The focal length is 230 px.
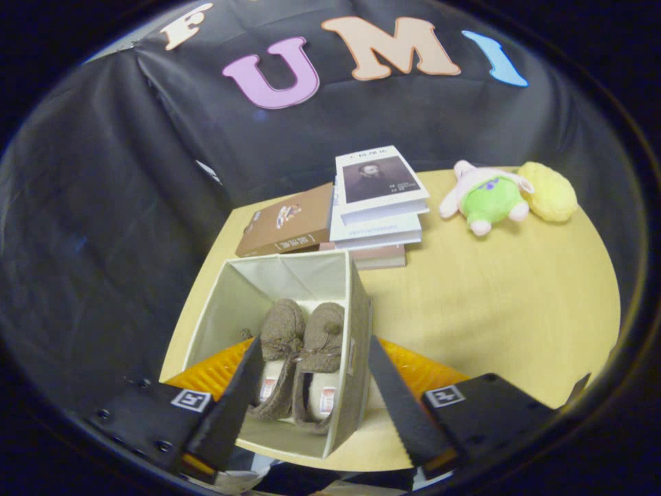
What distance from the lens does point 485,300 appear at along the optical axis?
1.043ft

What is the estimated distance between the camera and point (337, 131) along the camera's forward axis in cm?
68.2

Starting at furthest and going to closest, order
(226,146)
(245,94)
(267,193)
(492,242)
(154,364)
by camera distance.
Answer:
(267,193) → (226,146) → (245,94) → (154,364) → (492,242)

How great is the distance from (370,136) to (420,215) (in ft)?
1.321

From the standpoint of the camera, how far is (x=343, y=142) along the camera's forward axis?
0.717 m

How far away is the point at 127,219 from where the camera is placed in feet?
1.583

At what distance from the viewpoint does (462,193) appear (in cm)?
40.8

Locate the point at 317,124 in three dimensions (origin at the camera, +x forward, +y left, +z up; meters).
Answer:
(0.669, 0.037, 0.489)

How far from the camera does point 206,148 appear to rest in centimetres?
75.8

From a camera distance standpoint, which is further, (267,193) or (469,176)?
(267,193)

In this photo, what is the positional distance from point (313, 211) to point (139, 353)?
0.704 meters

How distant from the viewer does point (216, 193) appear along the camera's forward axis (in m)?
0.882

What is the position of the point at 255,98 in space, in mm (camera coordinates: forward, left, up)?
(593, 251, 612)

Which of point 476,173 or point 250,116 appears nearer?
point 476,173

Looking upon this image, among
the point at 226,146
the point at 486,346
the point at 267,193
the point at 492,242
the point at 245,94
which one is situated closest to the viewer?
the point at 486,346

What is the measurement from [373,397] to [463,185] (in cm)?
49.1

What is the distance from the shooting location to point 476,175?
38.7cm

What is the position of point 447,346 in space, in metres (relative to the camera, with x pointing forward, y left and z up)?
(0.292, -0.190, -0.177)

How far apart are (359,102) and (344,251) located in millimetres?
631

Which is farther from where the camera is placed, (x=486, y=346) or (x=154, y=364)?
(x=154, y=364)

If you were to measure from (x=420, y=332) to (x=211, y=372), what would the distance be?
1.083ft

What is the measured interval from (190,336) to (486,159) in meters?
1.143

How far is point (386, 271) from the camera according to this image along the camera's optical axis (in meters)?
0.420
